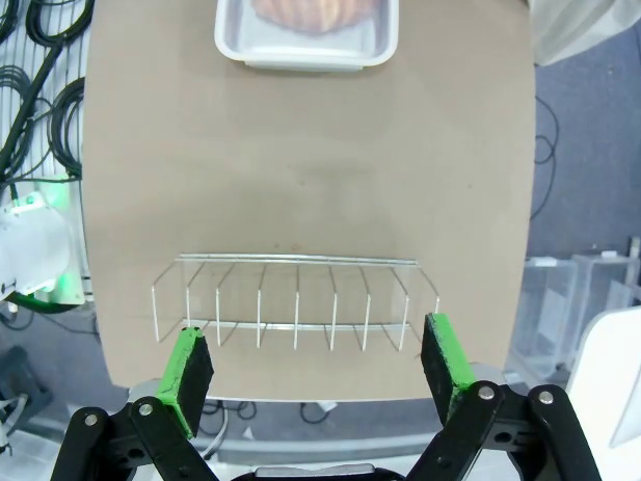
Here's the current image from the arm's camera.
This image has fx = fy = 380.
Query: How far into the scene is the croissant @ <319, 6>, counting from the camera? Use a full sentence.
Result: From the lens, the croissant @ <319, 6> is about 35.9 centimeters away.
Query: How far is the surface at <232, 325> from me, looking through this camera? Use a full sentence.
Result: The surface at <232, 325> has a depth from the camera of 46.8 centimeters.
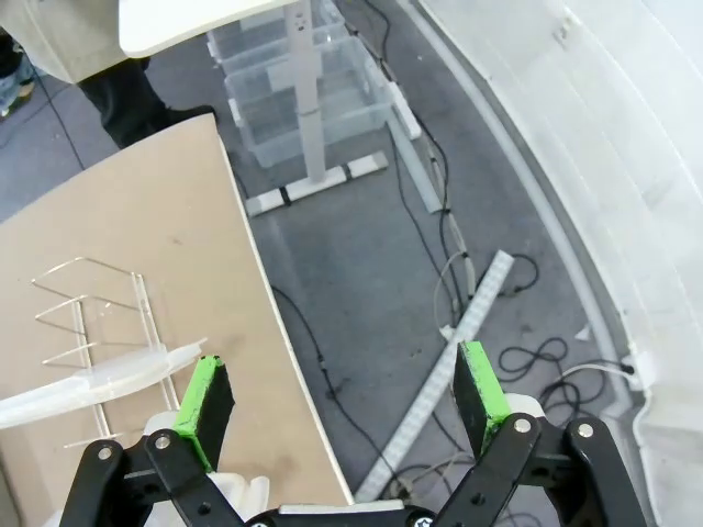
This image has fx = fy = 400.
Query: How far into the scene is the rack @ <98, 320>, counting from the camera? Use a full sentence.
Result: From the lens, the rack @ <98, 320> is about 35.8 centimeters away.
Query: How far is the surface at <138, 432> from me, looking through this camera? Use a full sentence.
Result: The surface at <138, 432> has a depth from the camera of 33.2 centimeters.
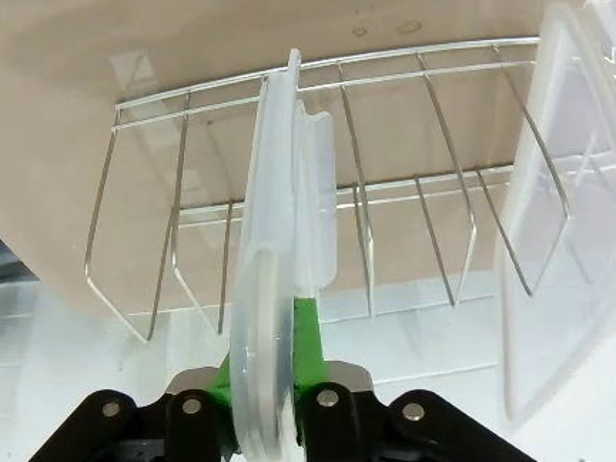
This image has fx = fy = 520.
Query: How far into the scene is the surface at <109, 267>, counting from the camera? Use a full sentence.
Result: From the lens, the surface at <109, 267> is about 36.0 centimeters away.
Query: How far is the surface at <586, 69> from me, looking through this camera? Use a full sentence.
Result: The surface at <586, 69> has a depth from the camera of 14.4 centimeters.
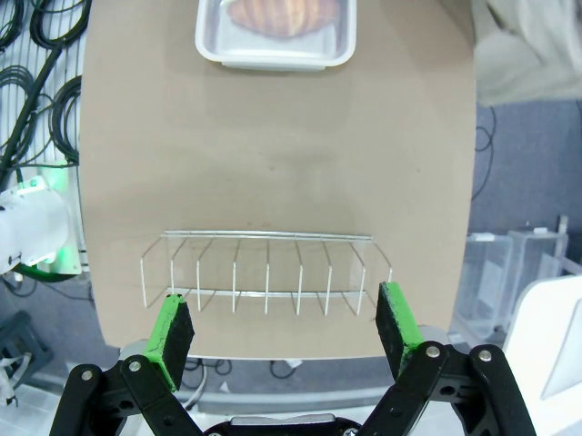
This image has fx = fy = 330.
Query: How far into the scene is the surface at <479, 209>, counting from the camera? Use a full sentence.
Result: From the lens, the surface at <479, 209> is about 139.5 centimeters away.
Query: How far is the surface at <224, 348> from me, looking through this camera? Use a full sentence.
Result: The surface at <224, 348> has a depth from the camera of 49.5 centimeters.
